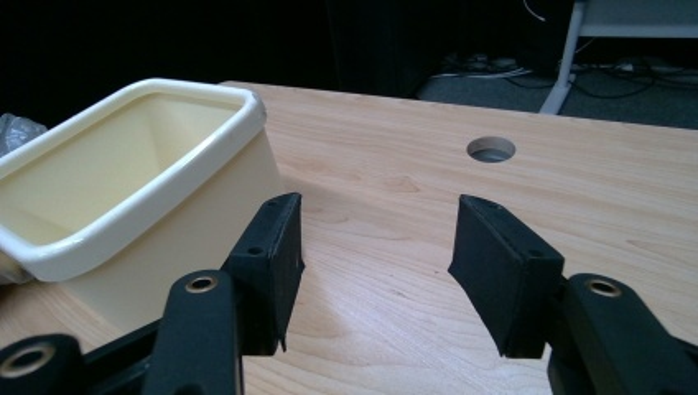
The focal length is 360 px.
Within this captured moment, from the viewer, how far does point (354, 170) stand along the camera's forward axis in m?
0.41

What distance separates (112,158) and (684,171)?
1.615 feet

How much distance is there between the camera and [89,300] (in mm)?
186

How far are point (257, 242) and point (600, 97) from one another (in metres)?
1.89

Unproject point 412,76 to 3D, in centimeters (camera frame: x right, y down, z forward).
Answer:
(31.2, -59.0, 174.7)

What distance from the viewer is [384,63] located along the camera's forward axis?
5.234ft

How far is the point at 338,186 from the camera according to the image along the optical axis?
15.41 inches

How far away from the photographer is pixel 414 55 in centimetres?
170.1

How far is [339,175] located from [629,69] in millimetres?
1899

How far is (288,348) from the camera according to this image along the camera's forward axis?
26.1 centimetres

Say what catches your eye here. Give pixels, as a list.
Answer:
- bin (124, 198)

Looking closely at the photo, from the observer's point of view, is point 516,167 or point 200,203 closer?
point 200,203

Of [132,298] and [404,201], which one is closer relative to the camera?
[132,298]

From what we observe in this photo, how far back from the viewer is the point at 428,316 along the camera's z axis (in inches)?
10.15

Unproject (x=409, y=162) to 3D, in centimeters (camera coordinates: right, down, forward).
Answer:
(6.7, -3.9, 39.9)

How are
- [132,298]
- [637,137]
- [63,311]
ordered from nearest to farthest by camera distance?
[132,298], [63,311], [637,137]

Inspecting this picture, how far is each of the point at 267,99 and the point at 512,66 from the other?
172.1 centimetres

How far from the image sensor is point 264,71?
143.8 centimetres
